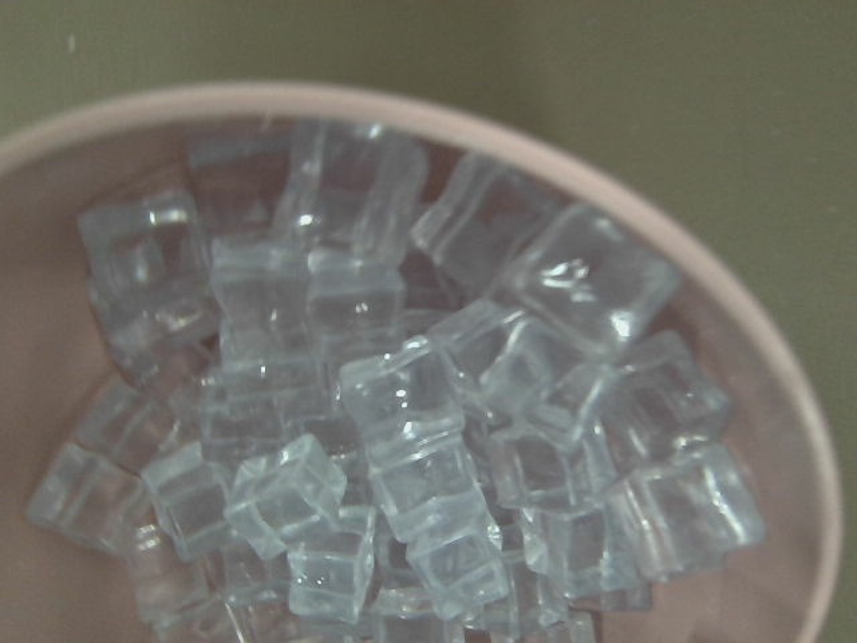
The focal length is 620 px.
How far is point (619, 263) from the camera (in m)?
0.125
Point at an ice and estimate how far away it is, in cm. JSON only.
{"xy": [99, 508], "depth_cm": 17.2}
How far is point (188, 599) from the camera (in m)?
0.182
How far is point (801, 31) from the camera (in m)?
0.161
